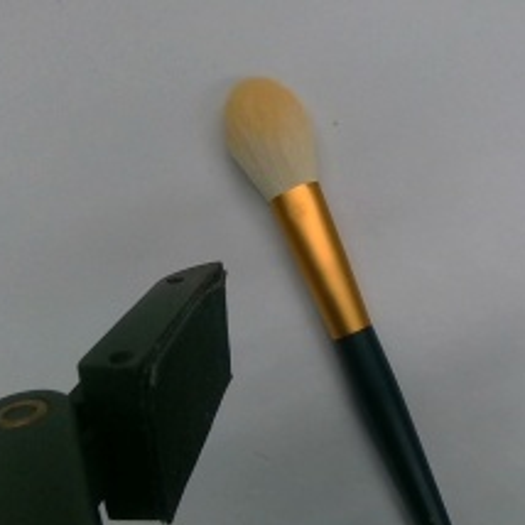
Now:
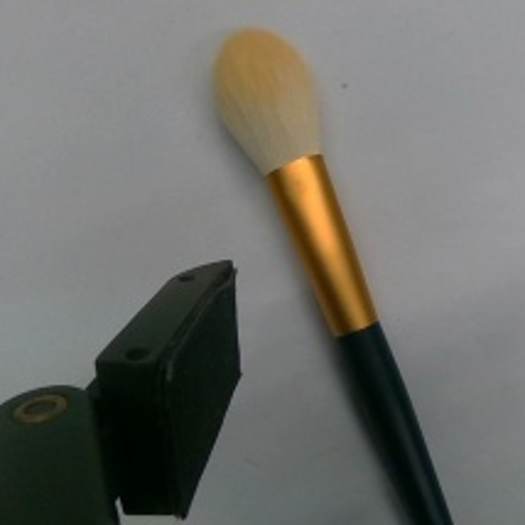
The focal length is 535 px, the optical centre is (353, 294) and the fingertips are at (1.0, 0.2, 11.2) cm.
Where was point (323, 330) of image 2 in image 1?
[322, 335]
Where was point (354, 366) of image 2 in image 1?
[351, 367]
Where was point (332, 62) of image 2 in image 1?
[325, 103]
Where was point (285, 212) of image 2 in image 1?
[288, 231]
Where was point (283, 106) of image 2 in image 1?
[284, 141]
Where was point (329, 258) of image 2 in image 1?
[327, 271]
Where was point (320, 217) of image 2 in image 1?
[318, 235]
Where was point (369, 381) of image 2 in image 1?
[365, 378]
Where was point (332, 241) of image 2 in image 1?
[329, 256]
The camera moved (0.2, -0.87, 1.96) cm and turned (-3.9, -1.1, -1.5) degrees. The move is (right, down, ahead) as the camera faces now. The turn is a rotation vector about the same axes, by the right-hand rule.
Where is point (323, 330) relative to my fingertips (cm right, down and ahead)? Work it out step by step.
In image 1: (322, 335)
Lens distortion: small
Without the rotation = (322, 335) rotated by (3.9, 1.1, 1.5) degrees = (332, 298)
Shift in y = 298 − 330 = -32 px
Pixels from centre = 298 − 294 = 4 px
Depth = (focal length × move down − pixels from centre × move ahead) / shift = (535 × (-0.87) − 4 × 1.96) / (-32) = (-465.45 − 7.84) / (-32) = -473.29 / (-32) = 14.8 cm
Right of the camera = (x − centre x) × depth / focal length = (323 − 353) × 14.8 / 535 = -0.8 cm
Down from the camera = (y − centre y) × depth / focal length = (330 − 294) × 14.8 / 535 = 1.0 cm
From the fingertips = (right, down, depth) − fingertips = (-0.8, 1.0, 14.8) − (1.0, 0.2, 11.2) = (-1.8, 0.8, 3.6) cm
If I closed now, would that point be between the fingertips? no
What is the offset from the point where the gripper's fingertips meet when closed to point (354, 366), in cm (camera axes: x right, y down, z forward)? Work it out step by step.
In image 1: (351, 367)
Lens distortion: small
Without the rotation = (351, 367) rotated by (3.9, 1.1, 1.5) degrees = (360, 330)
Shift in y = 330 − 366 = -36 px
Pixels from centre = 330 − 294 = 36 px
Depth = (focal length × move down − pixels from centre × move ahead) / shift = (535 × (-0.87) − 36 × 1.96) / (-36) = (-465.45 − 70.56) / (-36) = -536.01 / (-36) = 14.9 cm
Right of the camera = (x − centre x) × depth / focal length = (354 − 353) × 14.9 / 535 = 0.0 cm
Down from the camera = (y − centre y) × depth / focal length = (366 − 294) × 14.9 / 535 = 2.0 cm
From the fingertips = (right, down, depth) − fingertips = (0.0, 2.0, 14.9) − (1.0, 0.2, 11.2) = (-1.0, 1.8, 3.7) cm
If I closed now, would that point be between the fingertips? no
